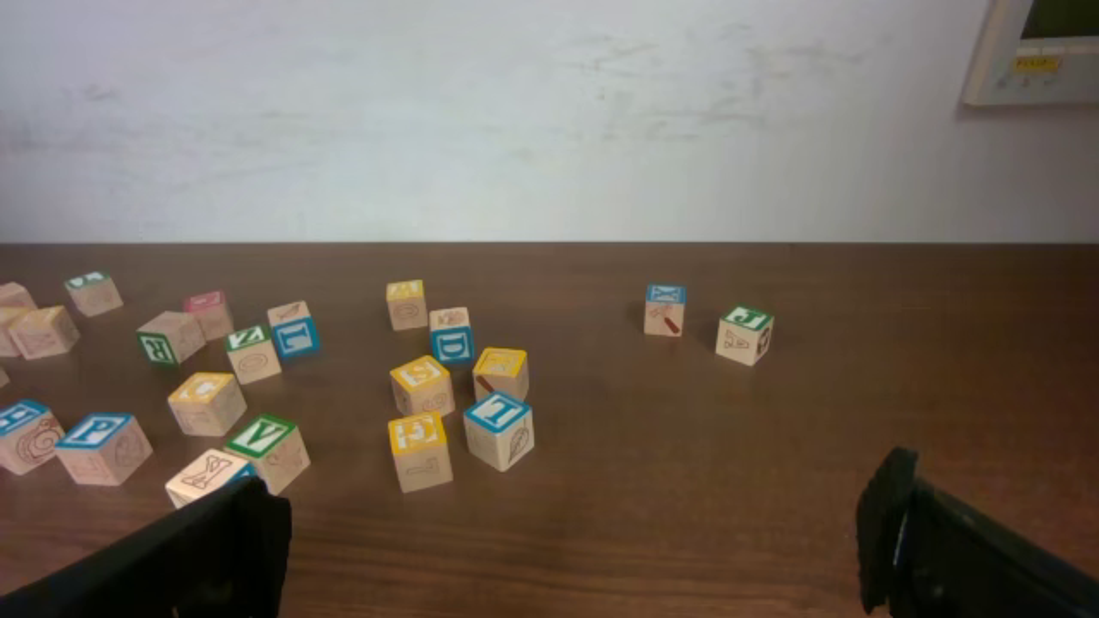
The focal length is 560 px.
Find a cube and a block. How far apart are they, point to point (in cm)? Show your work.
Cube: pixel (498, 419), depth ≈ 32.6 cm
Block: pixel (105, 448), depth ≈ 32.3 cm
Offset across the image ≈ 23.1 cm
Depth offset = 32.6 - 32.3 = 0.3 cm
Total distance = √(offset across the image² + depth offset²) = √(23.1² + 0.3²) = 23.1 cm
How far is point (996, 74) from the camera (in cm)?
50.3
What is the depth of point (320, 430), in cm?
36.9
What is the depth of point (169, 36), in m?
0.56
